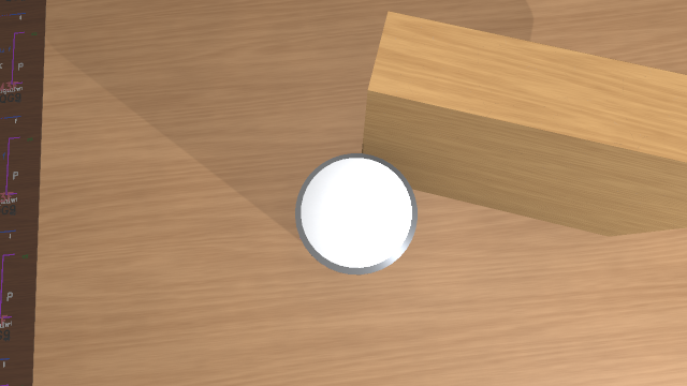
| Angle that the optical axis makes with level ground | 80° |
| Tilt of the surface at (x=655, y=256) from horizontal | 0° |
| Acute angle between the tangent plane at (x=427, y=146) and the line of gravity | 0° |
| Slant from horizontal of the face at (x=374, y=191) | 0° |
